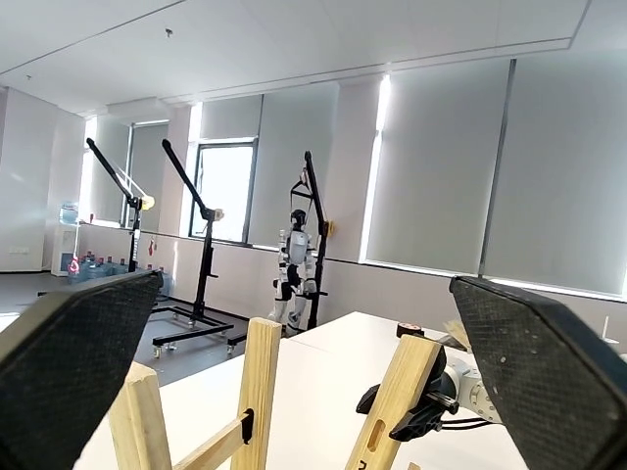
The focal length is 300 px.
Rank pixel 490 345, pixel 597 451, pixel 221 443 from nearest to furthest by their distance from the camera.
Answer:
pixel 597 451 < pixel 490 345 < pixel 221 443

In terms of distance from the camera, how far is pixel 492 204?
2.484 metres

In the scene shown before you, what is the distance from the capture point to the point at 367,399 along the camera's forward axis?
0.340 metres

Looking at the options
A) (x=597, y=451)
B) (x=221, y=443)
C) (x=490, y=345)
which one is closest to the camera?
(x=597, y=451)

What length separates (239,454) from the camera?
0.918 ft

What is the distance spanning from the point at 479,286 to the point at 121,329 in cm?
9.6

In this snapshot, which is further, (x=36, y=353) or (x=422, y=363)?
(x=422, y=363)

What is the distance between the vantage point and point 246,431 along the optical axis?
0.909 feet

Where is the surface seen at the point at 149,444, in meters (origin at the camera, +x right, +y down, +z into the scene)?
(-0.105, 0.120, 0.190)

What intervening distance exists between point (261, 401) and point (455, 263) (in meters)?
2.651

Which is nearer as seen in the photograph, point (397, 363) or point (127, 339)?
point (127, 339)

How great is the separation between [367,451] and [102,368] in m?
0.300

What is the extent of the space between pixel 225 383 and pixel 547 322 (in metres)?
0.679

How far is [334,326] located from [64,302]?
3.761ft

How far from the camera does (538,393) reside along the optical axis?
62mm

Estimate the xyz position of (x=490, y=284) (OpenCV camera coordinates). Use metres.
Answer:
(0.048, 0.008, 0.080)

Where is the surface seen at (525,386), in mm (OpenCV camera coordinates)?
(46, 28, 65)

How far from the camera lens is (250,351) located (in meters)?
0.305

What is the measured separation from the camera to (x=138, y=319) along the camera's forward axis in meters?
0.085

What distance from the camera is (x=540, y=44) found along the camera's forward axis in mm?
2139

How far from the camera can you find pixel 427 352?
0.292 m

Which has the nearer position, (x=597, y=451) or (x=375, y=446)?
(x=597, y=451)

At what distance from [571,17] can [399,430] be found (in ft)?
9.165
